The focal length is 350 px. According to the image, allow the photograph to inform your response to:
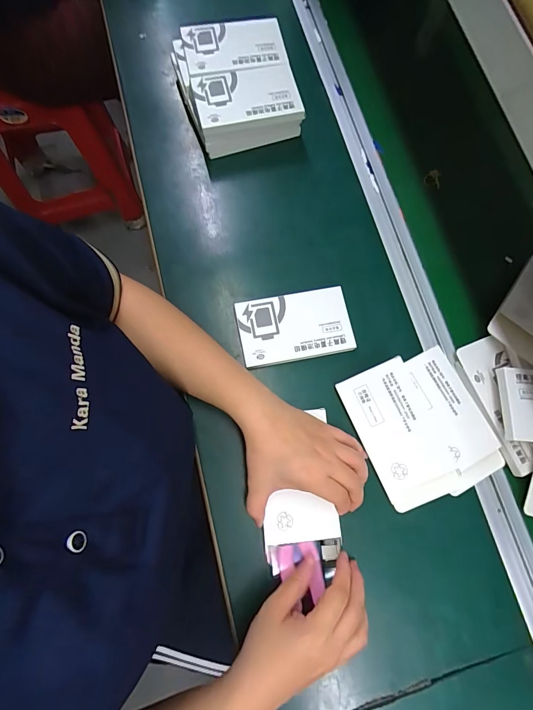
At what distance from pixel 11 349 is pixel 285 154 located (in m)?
0.454

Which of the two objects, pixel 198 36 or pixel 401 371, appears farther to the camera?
pixel 198 36

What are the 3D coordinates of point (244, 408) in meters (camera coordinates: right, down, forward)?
(-0.021, 0.053, 0.340)

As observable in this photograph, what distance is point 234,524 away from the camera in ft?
1.214

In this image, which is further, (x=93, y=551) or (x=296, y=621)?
(x=296, y=621)

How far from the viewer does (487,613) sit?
362 millimetres

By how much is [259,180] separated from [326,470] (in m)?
0.397

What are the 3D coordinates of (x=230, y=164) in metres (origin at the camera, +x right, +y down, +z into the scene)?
(-0.052, -0.271, 0.490)

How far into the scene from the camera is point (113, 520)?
22.7 cm

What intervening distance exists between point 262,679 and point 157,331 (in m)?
0.321

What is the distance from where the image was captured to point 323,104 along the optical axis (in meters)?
0.527

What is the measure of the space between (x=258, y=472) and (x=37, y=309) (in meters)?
0.234

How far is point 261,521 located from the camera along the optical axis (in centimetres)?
36.2

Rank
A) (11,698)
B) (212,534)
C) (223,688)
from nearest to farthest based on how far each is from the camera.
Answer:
(11,698)
(223,688)
(212,534)

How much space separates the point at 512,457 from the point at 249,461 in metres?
0.302

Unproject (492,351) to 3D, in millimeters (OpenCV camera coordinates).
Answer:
(276, -4, 422)

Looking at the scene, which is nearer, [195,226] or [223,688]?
[223,688]

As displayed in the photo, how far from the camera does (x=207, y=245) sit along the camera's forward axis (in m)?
0.460

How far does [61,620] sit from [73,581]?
18mm

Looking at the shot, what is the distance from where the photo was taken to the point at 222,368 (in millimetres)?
352

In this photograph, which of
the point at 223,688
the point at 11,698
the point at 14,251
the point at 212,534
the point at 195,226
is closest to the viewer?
the point at 11,698

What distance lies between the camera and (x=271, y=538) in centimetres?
36.2

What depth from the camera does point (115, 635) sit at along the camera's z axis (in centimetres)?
21.8
